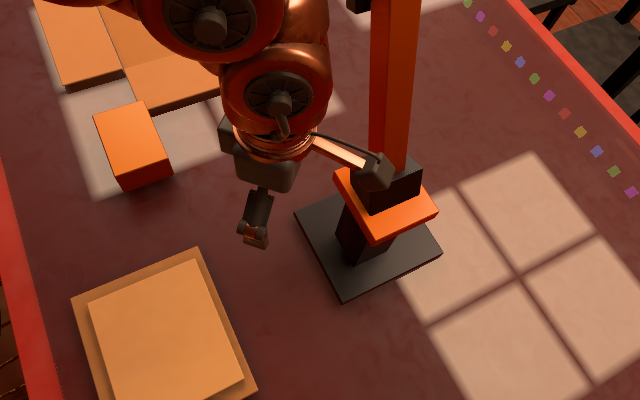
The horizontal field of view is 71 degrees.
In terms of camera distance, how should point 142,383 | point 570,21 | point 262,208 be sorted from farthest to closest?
1. point 570,21
2. point 142,383
3. point 262,208

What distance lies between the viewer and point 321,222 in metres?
0.692

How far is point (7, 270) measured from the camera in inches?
24.91

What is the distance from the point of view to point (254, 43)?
0.775 feet

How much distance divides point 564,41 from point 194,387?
1.371m

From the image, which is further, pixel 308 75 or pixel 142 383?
pixel 142 383

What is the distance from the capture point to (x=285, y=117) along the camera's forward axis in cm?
28.0

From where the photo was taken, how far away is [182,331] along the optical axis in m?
0.595

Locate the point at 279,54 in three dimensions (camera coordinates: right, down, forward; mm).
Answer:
(-22, -80, 249)

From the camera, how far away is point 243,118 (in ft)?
1.027

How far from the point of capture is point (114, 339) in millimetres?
582

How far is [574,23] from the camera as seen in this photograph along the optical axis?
6.821 ft

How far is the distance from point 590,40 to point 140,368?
4.835 ft

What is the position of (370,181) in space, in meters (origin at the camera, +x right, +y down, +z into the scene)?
(0.042, -0.015, 0.373)

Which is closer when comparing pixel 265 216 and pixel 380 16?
pixel 380 16

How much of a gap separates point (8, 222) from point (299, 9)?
0.630 m

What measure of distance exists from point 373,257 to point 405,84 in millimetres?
315

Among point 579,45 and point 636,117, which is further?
point 579,45

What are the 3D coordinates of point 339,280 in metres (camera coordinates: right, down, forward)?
(0.028, 0.117, 0.654)

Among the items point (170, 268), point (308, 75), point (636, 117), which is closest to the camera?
point (308, 75)

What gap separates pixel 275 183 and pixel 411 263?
35.9cm

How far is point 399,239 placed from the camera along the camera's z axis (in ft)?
2.272

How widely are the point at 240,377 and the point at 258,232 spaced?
25.9 centimetres
